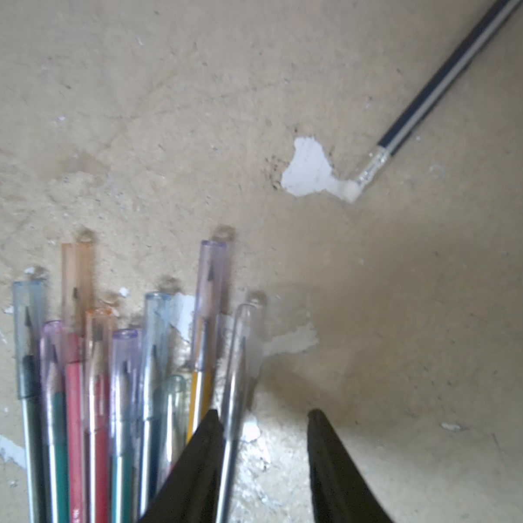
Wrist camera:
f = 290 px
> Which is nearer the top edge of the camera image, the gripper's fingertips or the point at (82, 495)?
the gripper's fingertips
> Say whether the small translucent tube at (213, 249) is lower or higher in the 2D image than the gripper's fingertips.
higher
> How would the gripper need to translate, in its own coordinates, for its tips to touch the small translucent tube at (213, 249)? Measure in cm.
left: 1.9, up: 4.2, forward: 3.8
